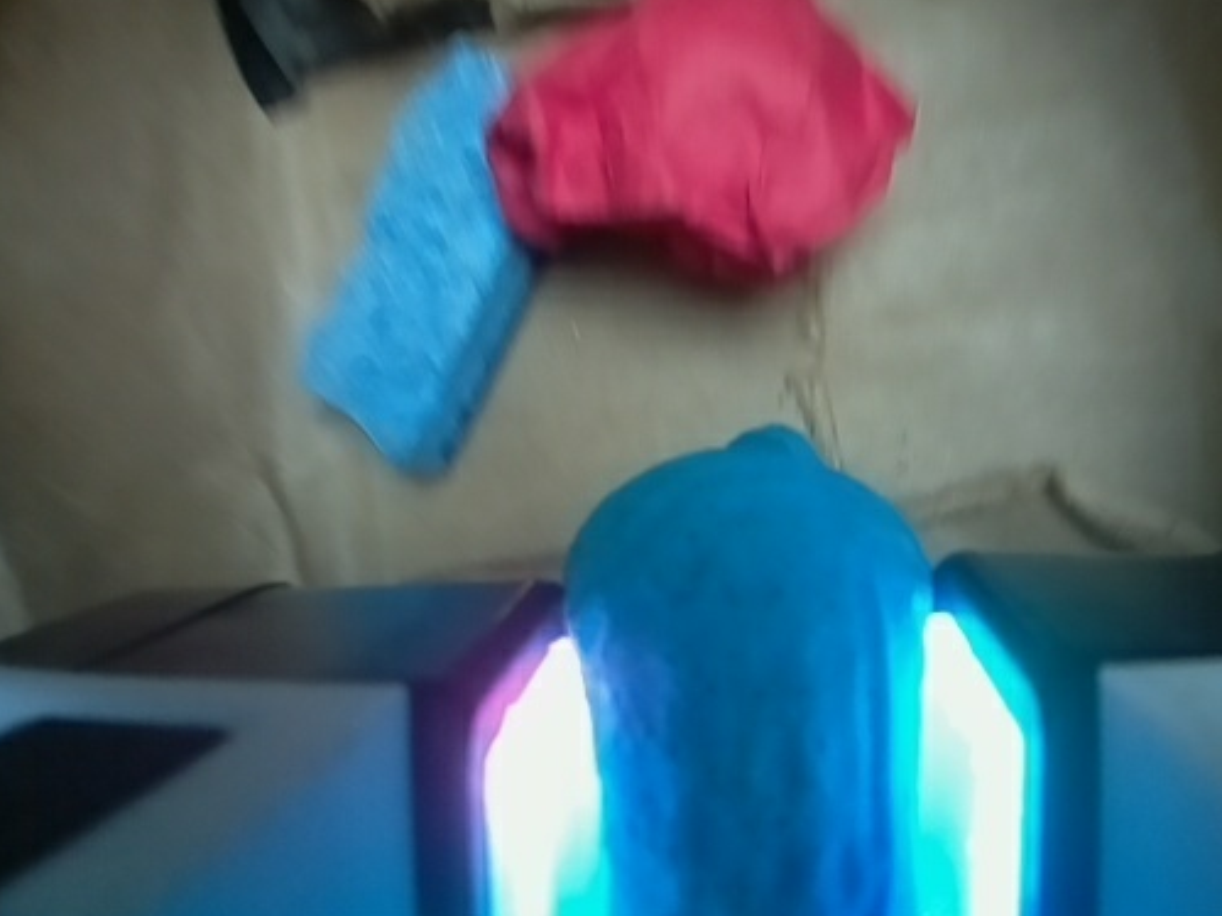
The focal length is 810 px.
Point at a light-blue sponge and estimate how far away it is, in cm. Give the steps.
Location: (410, 341)
Endpoints: (365, 228), (528, 293)
Span in pixels = sqrt((528 - 365)^2 + (293 - 228)^2) = 175 px
True span ≈ 3.0 cm
Depth = focal length * true span / span in pixels = 810 * 3.0 / 175 = 13.9 cm
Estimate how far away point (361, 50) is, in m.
0.159
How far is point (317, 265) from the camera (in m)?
0.159
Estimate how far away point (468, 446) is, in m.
0.156
